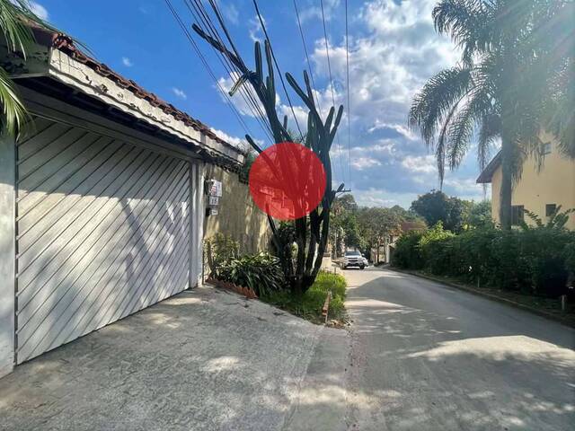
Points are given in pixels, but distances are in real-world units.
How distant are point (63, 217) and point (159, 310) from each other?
6.93 ft

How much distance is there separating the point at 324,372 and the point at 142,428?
224 cm

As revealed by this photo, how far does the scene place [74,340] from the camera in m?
3.97

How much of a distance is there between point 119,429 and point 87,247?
225 centimetres

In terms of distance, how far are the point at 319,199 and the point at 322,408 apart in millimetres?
5124

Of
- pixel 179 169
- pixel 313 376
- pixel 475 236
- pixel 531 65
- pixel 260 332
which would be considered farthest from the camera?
pixel 475 236

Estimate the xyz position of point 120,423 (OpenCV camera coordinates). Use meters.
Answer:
(-1.32, 1.65, 2.80)

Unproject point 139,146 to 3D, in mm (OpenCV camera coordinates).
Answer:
(-2229, -1037, 5348)

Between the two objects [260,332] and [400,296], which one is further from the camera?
[400,296]

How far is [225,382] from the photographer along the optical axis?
3.65 m

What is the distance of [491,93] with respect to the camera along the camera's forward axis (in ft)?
38.9

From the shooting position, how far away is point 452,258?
17.2m

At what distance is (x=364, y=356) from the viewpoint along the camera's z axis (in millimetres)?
5102

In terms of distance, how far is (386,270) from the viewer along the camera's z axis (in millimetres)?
28375

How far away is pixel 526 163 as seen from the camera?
1995 cm

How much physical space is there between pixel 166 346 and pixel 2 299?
5.66 feet

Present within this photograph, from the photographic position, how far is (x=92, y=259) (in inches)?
169

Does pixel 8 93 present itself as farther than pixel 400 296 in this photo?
No

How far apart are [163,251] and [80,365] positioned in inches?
103

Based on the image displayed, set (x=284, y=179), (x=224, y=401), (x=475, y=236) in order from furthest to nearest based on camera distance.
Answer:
(x=475, y=236), (x=284, y=179), (x=224, y=401)

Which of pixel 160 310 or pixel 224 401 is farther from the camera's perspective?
pixel 160 310

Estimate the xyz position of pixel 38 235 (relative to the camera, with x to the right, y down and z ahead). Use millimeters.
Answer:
(-2519, 204, 3582)

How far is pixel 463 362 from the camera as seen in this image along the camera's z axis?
4.86m
